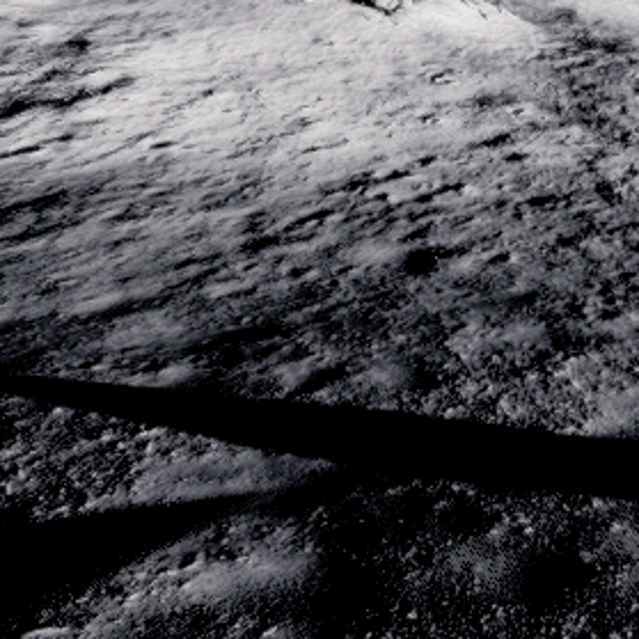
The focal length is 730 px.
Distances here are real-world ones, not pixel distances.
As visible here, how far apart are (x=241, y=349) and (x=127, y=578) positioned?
5.12m

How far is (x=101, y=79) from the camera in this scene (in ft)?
88.6

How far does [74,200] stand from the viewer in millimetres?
16984

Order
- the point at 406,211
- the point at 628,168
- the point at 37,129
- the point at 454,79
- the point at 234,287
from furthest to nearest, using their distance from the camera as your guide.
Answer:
the point at 454,79 → the point at 37,129 → the point at 628,168 → the point at 406,211 → the point at 234,287

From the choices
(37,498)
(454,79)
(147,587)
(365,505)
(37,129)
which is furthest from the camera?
(454,79)

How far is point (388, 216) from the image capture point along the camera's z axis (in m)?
15.7

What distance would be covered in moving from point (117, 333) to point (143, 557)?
19.2ft

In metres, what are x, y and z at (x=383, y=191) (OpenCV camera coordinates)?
(1.53, -2.78, 17.63)

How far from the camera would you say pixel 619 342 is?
27.5 ft

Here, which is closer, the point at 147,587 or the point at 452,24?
the point at 147,587

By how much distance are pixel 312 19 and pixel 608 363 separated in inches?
1257

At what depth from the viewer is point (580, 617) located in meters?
3.25

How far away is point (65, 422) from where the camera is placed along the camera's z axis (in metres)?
6.60

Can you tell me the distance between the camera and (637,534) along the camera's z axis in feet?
13.4

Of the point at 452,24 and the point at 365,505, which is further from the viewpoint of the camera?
the point at 452,24

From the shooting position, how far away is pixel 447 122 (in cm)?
2527

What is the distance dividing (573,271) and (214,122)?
14786mm

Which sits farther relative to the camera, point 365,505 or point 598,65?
point 598,65

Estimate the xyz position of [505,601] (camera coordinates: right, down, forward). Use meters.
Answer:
(0.94, 1.42, 3.46)

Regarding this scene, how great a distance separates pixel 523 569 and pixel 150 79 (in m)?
26.3

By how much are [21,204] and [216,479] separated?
12949 millimetres

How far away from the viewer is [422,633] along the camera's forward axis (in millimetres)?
3228

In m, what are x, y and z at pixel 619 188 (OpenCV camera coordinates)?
(7.29, -3.04, 18.12)
